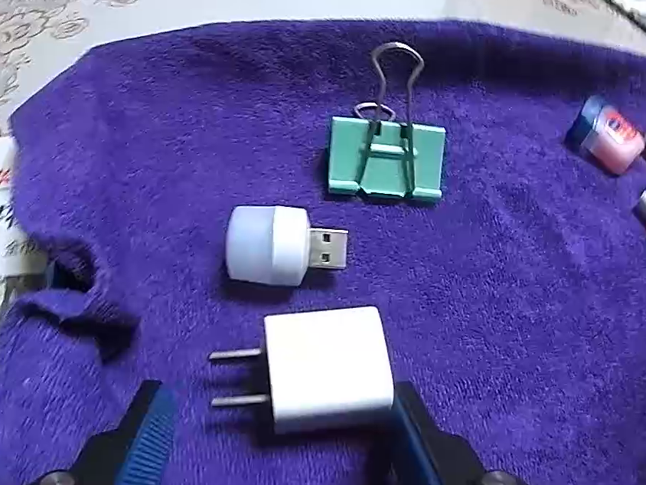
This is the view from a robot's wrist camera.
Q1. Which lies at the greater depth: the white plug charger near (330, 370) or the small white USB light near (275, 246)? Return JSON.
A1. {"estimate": "small white USB light"}

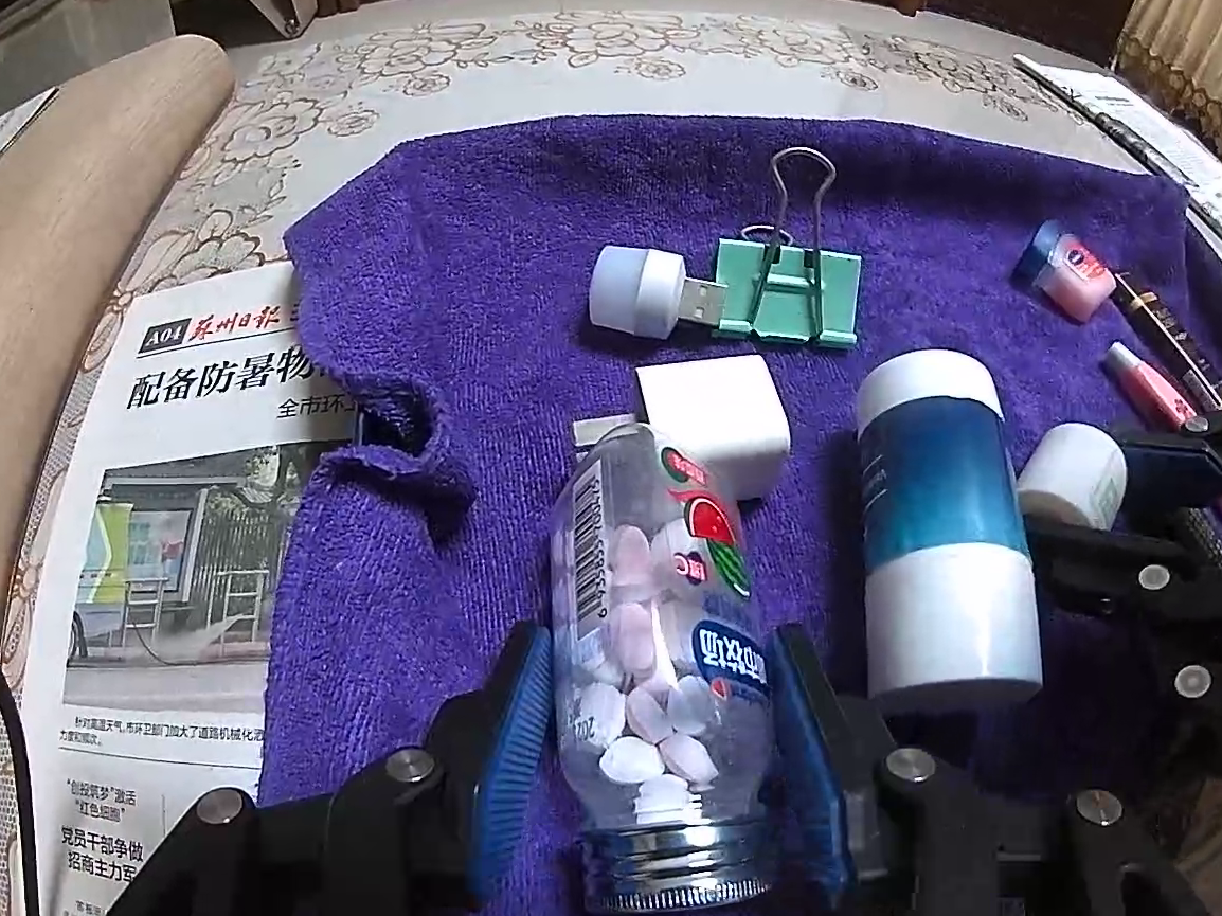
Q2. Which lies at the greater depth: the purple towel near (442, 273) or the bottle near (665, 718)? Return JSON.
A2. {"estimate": "purple towel"}

